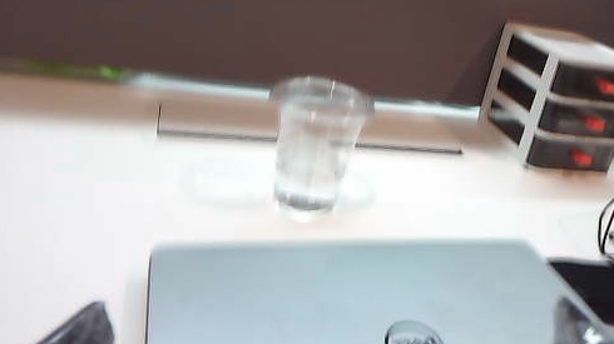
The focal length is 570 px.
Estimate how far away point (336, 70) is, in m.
0.77
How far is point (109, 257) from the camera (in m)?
0.42
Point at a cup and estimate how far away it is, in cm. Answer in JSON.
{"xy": [316, 149], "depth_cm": 49.1}
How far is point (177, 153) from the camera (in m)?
0.58
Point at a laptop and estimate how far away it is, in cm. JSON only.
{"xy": [350, 318], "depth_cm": 38.0}
